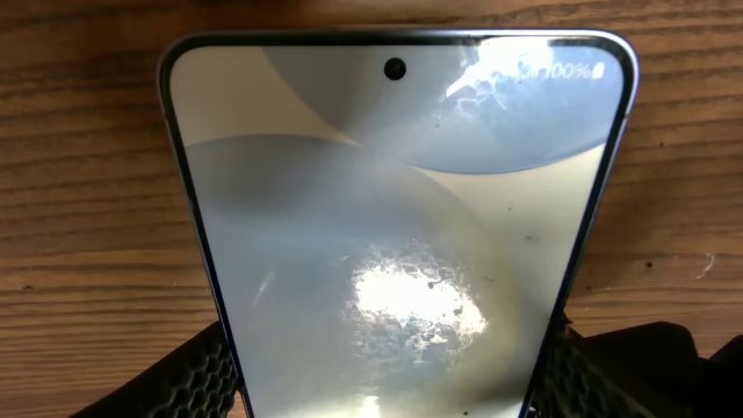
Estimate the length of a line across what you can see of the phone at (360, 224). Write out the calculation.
Physical size ≈ 7.4 cm
Edge pixels: (195, 224), (591, 224)
Size in pixels = 591 − 195 = 396 px
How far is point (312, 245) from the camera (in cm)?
7.1
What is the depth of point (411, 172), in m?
0.07
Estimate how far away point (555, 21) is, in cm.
10.0
